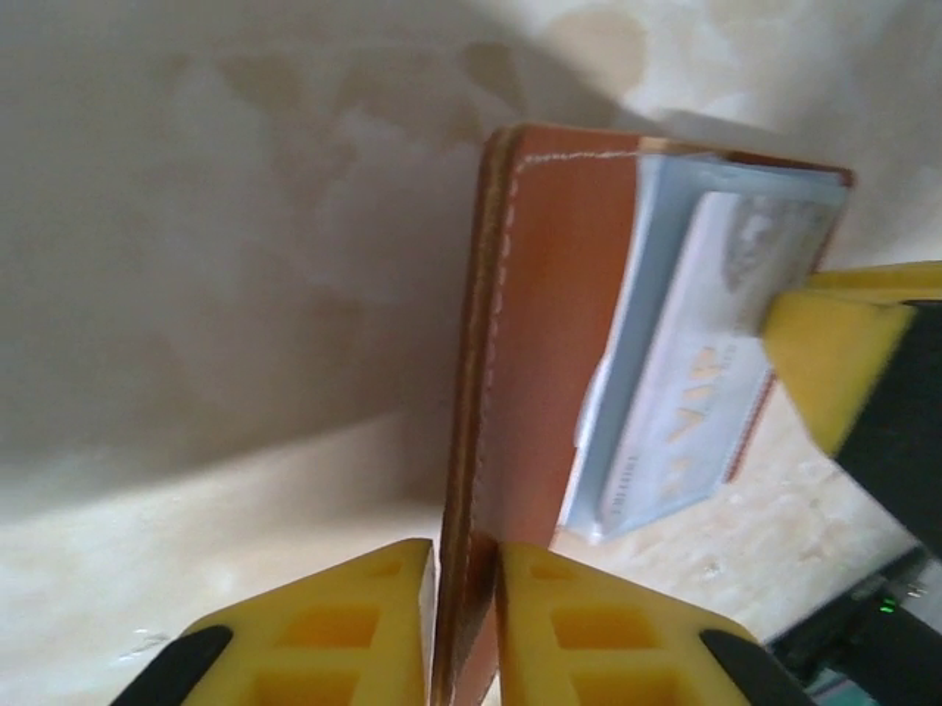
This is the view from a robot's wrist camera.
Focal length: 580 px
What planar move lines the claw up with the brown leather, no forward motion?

Correction is 1.4 cm to the right and 5.2 cm up.

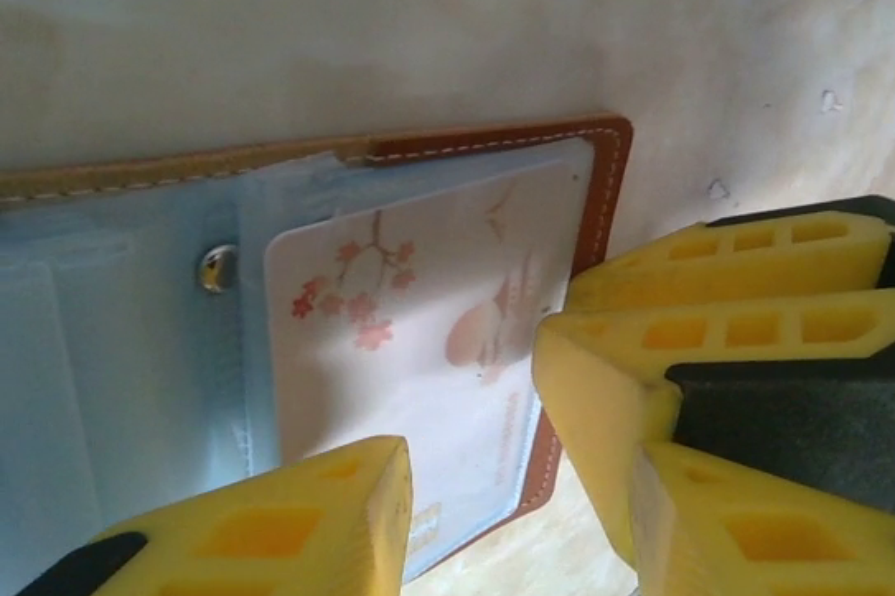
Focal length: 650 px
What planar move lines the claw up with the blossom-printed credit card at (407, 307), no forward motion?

Correction is 1.8 cm to the left and 1.7 cm up.

